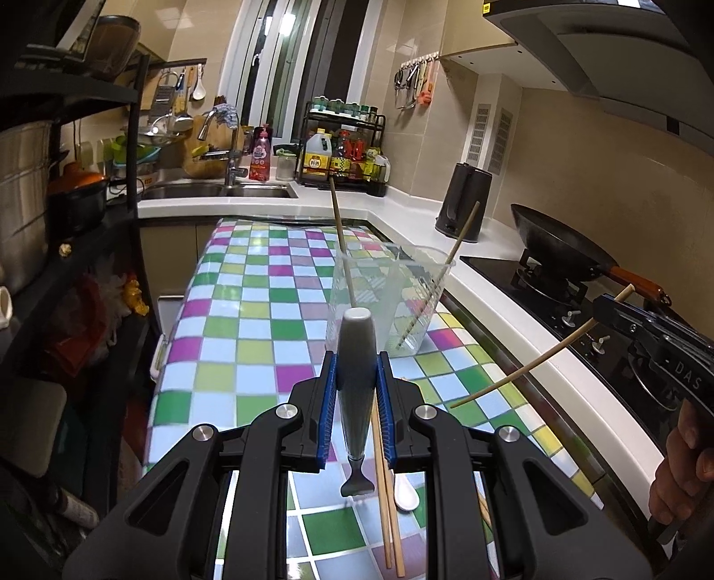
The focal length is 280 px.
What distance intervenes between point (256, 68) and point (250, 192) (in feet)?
2.442

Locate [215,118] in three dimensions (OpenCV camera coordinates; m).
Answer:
(-0.575, -0.696, 0.845)

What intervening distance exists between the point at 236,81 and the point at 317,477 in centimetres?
163.6

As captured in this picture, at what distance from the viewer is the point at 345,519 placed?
0.181 m

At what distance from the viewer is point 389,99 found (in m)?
1.166

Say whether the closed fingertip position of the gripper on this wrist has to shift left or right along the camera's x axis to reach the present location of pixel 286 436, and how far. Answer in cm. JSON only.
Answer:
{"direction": "left", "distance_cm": 2.1}

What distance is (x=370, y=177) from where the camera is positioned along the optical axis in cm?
126.1

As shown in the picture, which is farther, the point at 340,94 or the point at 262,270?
the point at 340,94

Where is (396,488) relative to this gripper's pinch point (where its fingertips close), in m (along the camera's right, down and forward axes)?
(0.037, 0.152, 0.078)

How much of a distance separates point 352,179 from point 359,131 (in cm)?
27.6

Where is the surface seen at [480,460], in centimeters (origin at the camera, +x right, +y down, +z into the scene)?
(3.6, 5.0, 6.4)

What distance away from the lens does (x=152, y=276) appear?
774 mm

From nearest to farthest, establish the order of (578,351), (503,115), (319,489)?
1. (319,489)
2. (578,351)
3. (503,115)

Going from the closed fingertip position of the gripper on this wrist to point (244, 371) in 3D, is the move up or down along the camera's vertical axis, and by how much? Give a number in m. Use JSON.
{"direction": "down", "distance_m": 0.066}

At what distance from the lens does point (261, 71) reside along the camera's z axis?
1.044 metres

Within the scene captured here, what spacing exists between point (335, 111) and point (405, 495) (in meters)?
1.381

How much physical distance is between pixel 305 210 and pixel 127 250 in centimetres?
63.4

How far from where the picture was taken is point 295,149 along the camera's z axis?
4.137 ft

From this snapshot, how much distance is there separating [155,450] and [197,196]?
1.146 m

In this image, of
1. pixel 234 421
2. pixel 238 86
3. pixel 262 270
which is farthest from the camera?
pixel 238 86

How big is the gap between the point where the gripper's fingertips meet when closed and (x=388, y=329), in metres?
0.237

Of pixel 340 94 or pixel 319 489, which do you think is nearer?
pixel 319 489

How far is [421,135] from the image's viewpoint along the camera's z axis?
97.7 centimetres

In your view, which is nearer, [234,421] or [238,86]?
[234,421]

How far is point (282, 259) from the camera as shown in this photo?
0.592 meters

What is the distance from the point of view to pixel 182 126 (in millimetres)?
914

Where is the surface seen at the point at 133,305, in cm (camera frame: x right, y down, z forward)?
(-78.8, 5.4, 72.9)
